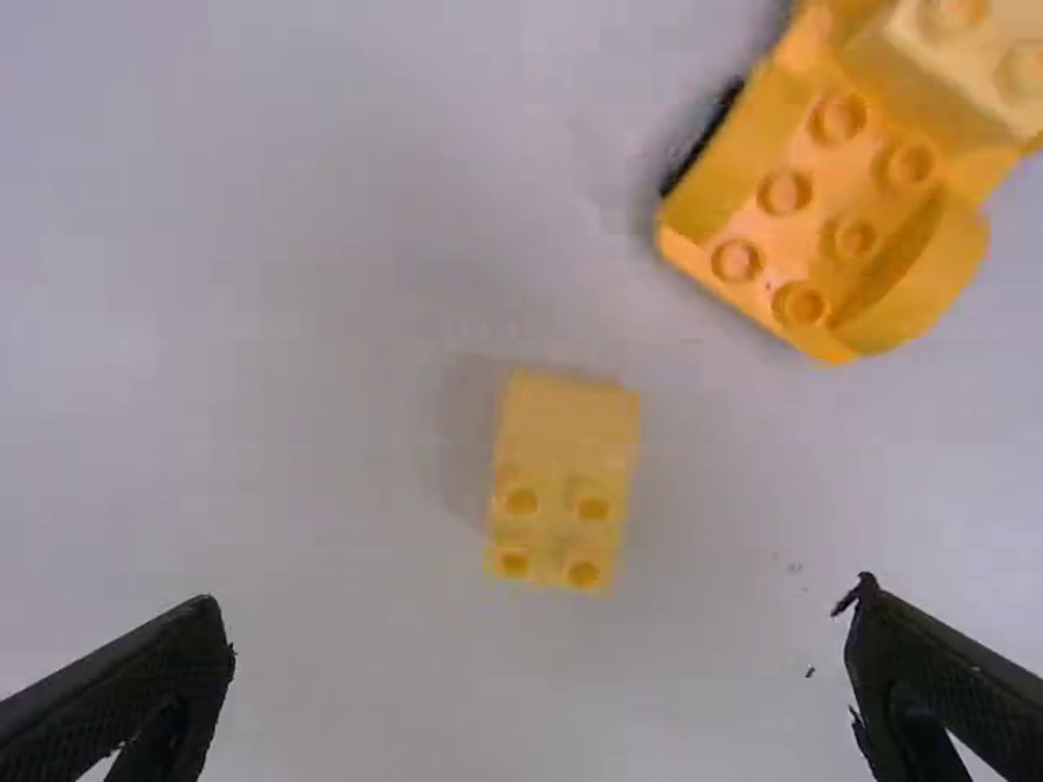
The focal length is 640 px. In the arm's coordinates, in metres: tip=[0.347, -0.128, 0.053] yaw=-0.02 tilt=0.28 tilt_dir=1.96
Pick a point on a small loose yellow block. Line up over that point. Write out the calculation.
Small loose yellow block: pixel (563, 479)
Where the gripper would land: (565, 494)
Gap right in the image: about 0.000 m
Gap up in the image: about 0.004 m
Image right, in the arm's axes = (cos(yaw), sin(yaw)) = (cos(-0.02), sin(-0.02)) = (1.000, -0.020)
Image up, in the arm's axes = (-sin(yaw), cos(yaw)) = (0.020, 1.000)
Move = gap right * image right + gap up * image up = 0.000 * (1.000, -0.020) + 0.004 * (0.020, 1.000) = (0.000, 0.004) m
Goal = tip + move = (0.347, -0.128) + (0.000, 0.004) = (0.347, -0.124) m
Length of the move = sqrt(0.000^2 + 0.004^2) = 0.004 m
Already lined up (within 0.02 m)? 0.004 < 0.02, so yes
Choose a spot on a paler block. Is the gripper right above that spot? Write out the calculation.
Paler block: pixel (962, 56)
Where the gripper would land: (565, 494)
Gap right in the image: about 0.069 m
Gap up in the image: about 0.088 m
Image right, in the arm's axes = (cos(yaw), sin(yaw)) = (cos(-0.02), sin(-0.02)) = (1.000, -0.020)
Image up, in the arm's axes = (-sin(yaw), cos(yaw)) = (0.020, 1.000)
Move = gap right * image right + gap up * image up = 0.069 * (1.000, -0.020) + 0.088 * (0.020, 1.000) = (0.071, 0.087) m
Goal = tip + move = (0.347, -0.128) + (0.071, 0.087) = (0.418, -0.041) m
Length of the move = sqrt(0.071^2 + 0.087^2) = 0.112 m
Lined up (within 0.02 m)? 0.112 >= 0.02, so no
